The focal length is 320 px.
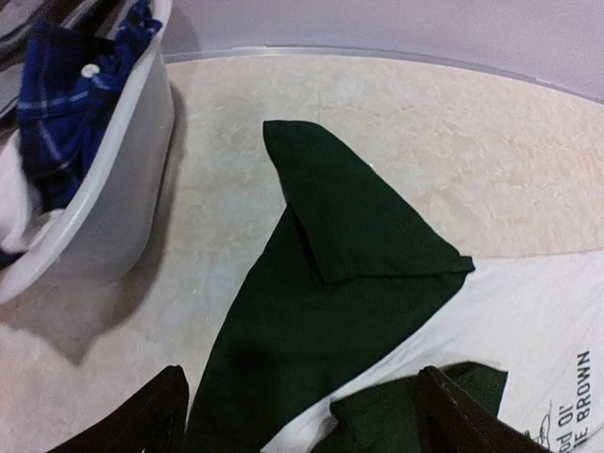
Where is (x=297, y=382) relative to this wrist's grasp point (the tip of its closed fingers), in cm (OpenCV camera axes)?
(-0.2, 7.7, 14.6)

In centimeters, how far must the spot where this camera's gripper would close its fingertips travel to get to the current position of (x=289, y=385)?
16.5

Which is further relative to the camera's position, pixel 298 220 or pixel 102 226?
pixel 298 220

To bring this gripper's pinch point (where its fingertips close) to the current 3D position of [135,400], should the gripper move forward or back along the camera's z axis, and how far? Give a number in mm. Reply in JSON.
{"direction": "back", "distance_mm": 25}

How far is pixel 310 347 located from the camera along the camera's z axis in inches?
9.87

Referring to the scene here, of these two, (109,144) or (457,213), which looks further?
(457,213)

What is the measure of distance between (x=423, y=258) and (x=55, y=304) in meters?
0.35

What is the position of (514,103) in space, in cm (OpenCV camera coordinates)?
(32.1, -17.7, 38.3)

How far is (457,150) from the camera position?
33.8cm

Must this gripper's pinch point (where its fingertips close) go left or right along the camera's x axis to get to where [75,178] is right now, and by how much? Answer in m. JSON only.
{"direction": "left", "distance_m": 0.129}

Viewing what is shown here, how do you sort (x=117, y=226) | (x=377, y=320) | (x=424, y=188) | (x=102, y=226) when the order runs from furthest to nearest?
(x=424, y=188)
(x=377, y=320)
(x=117, y=226)
(x=102, y=226)

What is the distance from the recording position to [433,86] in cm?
36.9

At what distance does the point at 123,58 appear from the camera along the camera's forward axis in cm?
15.5

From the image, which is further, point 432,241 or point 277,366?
point 432,241

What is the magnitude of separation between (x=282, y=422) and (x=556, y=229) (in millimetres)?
385

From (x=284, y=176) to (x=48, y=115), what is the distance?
0.678 feet

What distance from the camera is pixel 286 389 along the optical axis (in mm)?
236

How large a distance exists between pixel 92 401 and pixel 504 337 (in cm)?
40.5

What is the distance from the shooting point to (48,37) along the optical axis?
0.12m

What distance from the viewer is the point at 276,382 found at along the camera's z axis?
0.780 ft

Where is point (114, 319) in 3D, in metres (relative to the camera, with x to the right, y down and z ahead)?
(-0.166, 0.087, 0.246)

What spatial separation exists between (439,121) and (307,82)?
164 mm

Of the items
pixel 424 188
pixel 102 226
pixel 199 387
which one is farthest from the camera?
pixel 424 188

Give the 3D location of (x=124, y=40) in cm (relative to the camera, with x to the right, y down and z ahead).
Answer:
(-10.4, -10.8, 15.0)

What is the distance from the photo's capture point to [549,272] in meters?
0.30

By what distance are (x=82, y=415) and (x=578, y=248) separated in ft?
1.97

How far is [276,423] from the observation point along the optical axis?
22.5 cm
